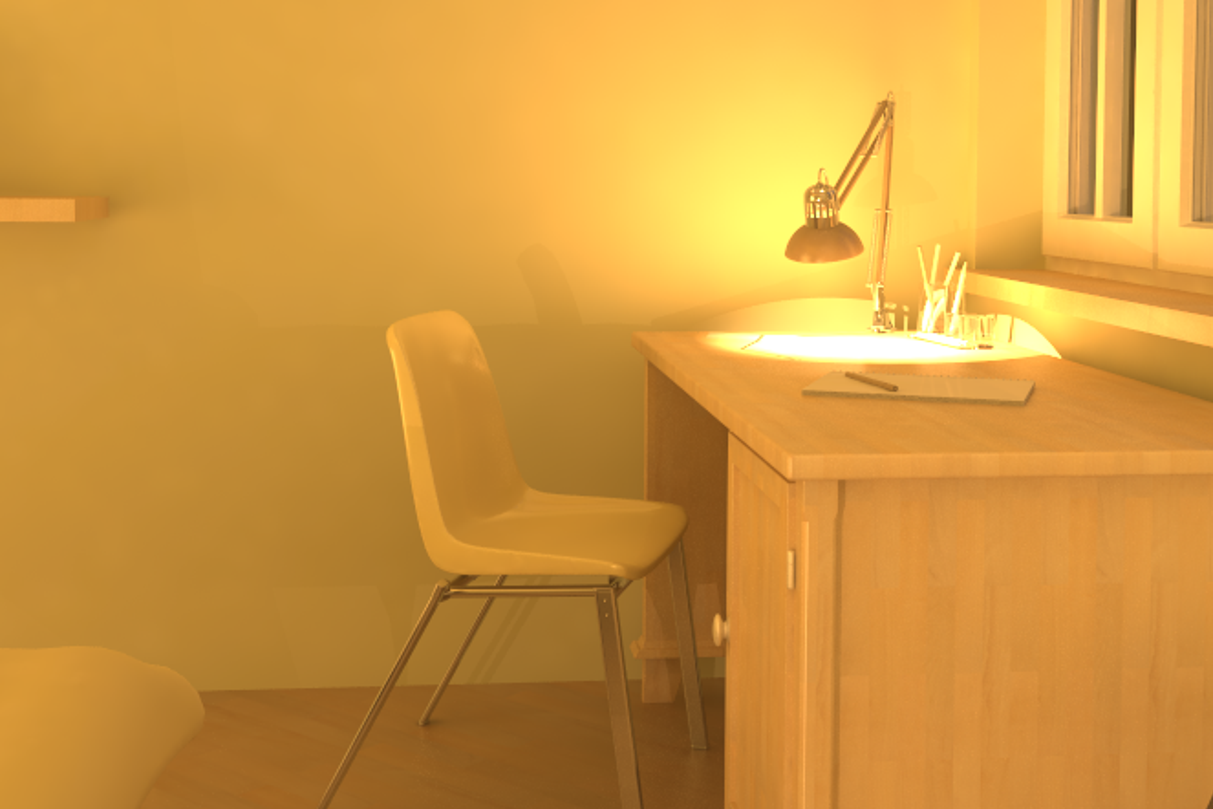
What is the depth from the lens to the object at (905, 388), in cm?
230.8
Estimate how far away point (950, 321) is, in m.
2.95
